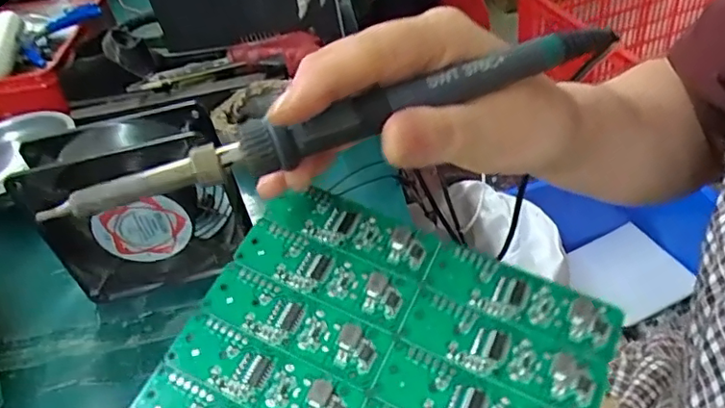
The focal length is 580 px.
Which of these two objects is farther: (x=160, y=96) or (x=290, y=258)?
(x=160, y=96)

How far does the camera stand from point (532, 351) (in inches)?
7.70

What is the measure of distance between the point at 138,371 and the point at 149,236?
0.09 meters

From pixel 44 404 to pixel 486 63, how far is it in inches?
13.00

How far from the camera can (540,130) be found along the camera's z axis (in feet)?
0.71

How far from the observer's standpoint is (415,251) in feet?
0.71

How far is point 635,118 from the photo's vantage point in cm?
29.6

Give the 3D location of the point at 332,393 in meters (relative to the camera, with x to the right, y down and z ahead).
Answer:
(-0.010, 0.062, 0.190)

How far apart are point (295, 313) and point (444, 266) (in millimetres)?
57

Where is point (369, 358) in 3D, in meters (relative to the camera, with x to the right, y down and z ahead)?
(0.002, 0.053, 0.197)

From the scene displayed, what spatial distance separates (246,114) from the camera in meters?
0.52

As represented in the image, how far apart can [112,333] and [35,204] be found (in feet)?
0.33

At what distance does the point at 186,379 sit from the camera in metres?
0.19

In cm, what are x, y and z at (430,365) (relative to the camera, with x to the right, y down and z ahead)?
(2.3, 5.5, 19.5)

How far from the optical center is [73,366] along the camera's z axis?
370 millimetres

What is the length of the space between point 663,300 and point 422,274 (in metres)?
1.05

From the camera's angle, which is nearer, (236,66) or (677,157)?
(677,157)

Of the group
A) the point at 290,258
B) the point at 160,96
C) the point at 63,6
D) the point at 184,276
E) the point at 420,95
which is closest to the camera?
the point at 420,95

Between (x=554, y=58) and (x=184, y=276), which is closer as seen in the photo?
(x=554, y=58)

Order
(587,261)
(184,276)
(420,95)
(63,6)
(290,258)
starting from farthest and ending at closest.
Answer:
(587,261)
(63,6)
(184,276)
(290,258)
(420,95)

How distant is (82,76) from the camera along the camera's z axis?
0.54 m

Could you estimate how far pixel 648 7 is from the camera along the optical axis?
155.8 cm
